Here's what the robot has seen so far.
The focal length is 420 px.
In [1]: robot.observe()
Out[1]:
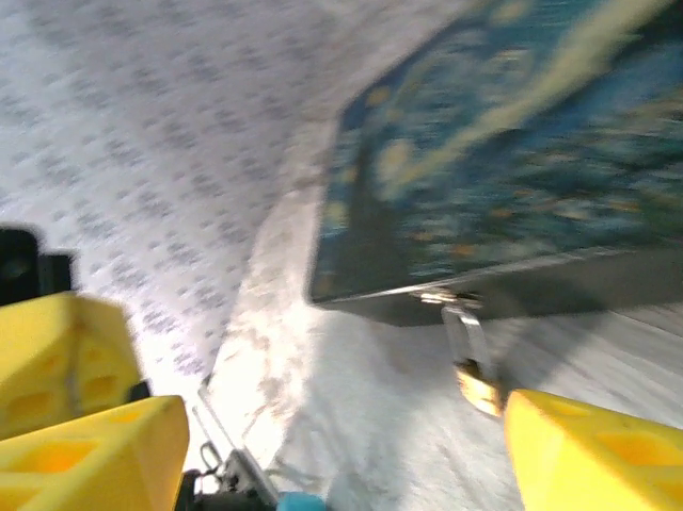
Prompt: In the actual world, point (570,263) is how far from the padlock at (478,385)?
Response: The straight-line distance between point (570,263) and the padlock at (478,385) is 4.3 in.

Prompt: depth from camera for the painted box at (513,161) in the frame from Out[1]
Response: The estimated depth of the painted box at (513,161) in the frame from Out[1] from the camera is 7.4 in.

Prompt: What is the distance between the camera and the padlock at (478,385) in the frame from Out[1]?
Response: Looking through the camera, the padlock at (478,385) in the frame from Out[1] is about 9.4 in away.

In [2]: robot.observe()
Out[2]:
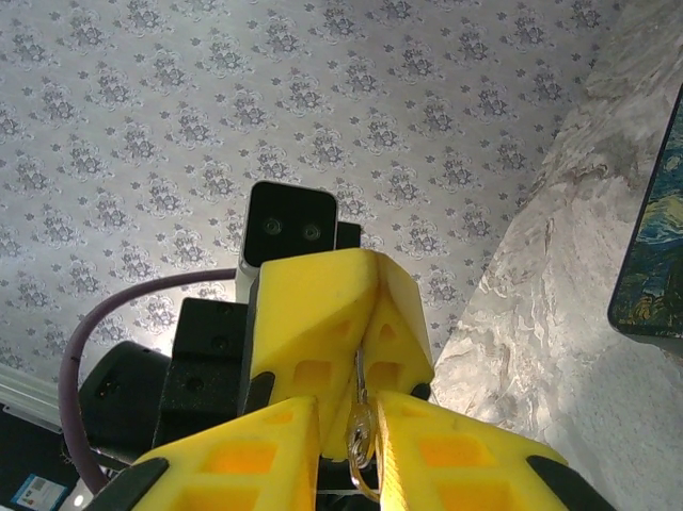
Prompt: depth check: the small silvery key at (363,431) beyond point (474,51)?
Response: Nope

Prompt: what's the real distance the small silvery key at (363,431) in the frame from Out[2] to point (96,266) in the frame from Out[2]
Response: Going straight from the small silvery key at (363,431) in the frame from Out[2] to point (96,266) in the frame from Out[2] covers 26.9 in.

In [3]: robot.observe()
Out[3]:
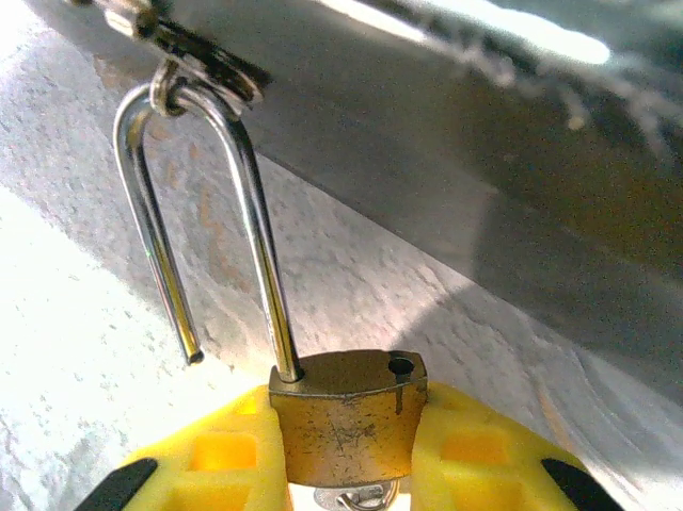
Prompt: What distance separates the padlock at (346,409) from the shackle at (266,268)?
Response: Straight-line distance, the padlock at (346,409) to the shackle at (266,268): 1.2 in.

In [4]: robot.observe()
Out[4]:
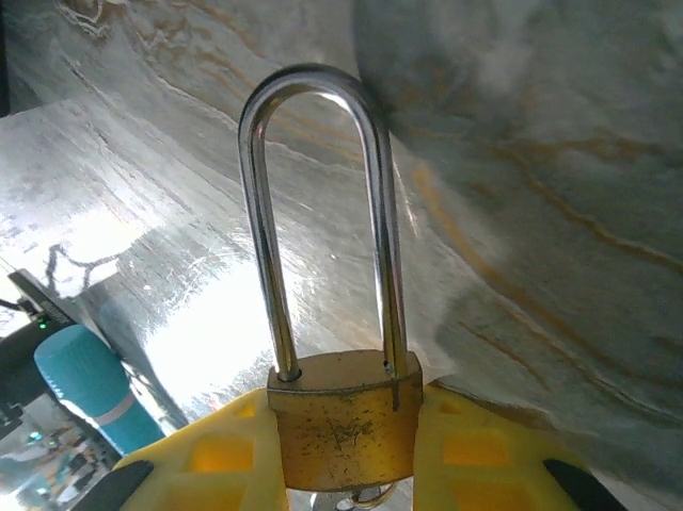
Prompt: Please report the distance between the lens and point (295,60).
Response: Relative to the camera, point (295,60) sits at a depth of 2.6 in.

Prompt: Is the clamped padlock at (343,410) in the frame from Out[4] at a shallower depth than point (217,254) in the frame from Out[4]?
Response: Yep

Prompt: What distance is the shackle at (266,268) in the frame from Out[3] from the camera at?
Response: The shackle at (266,268) in the frame from Out[3] is at a depth of 2.7 in.

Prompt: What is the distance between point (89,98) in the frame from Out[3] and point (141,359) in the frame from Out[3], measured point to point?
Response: The distance separating point (89,98) in the frame from Out[3] and point (141,359) in the frame from Out[3] is roughly 3.4 in.

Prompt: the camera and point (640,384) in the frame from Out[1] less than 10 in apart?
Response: Yep

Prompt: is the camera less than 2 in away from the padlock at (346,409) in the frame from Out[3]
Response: Nope

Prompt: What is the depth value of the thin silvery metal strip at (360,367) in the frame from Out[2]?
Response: The estimated depth of the thin silvery metal strip at (360,367) in the frame from Out[2] from the camera is 4.1 in.

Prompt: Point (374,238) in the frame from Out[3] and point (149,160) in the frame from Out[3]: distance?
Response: Between point (374,238) in the frame from Out[3] and point (149,160) in the frame from Out[3], the distance is 2.9 in.

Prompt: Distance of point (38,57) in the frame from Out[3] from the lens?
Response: Seen from the camera, point (38,57) in the frame from Out[3] lies at a depth of 5.6 in.

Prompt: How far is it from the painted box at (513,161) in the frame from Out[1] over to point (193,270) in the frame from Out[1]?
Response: Between the painted box at (513,161) in the frame from Out[1] and point (193,270) in the frame from Out[1], the distance is 23.3 in.

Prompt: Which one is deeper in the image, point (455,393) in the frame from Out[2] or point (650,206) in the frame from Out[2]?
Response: In terms of distance to the camera, between point (650,206) in the frame from Out[2] and point (455,393) in the frame from Out[2] the larger belongs to point (455,393) in the frame from Out[2].

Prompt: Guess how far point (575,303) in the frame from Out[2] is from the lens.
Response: Point (575,303) in the frame from Out[2] is at a depth of 15.5 in.

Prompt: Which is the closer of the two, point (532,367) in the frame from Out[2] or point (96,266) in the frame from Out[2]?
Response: The nearer to the camera, of point (532,367) in the frame from Out[2] and point (96,266) in the frame from Out[2], is point (532,367) in the frame from Out[2].

